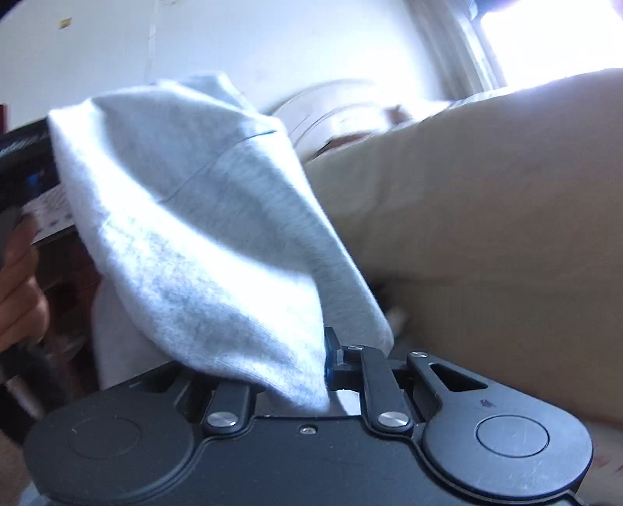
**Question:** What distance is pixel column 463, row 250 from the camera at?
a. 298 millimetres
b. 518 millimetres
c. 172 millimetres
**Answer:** b.

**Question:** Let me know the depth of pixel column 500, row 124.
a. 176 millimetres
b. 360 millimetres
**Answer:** b.

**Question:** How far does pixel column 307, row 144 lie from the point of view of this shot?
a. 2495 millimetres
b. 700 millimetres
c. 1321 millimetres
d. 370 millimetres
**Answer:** c.

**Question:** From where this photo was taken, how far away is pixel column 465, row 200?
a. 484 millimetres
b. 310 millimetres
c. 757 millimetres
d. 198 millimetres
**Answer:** a.

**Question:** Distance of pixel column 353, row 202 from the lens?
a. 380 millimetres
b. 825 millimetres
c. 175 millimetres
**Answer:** b.

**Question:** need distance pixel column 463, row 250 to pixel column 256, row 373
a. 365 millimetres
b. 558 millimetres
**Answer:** b.

